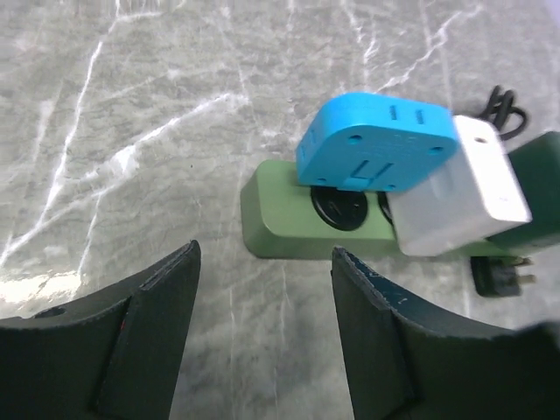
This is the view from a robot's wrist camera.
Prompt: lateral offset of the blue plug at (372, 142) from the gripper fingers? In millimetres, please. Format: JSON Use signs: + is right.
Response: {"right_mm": 44}

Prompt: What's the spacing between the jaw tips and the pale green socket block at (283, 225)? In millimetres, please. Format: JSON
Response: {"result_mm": 23}

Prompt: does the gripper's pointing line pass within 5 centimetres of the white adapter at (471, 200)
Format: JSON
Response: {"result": false}

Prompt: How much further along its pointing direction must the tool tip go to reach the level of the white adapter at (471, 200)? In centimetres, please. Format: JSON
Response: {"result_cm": 2.0}

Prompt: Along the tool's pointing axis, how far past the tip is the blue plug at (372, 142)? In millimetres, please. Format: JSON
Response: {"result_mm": 31}

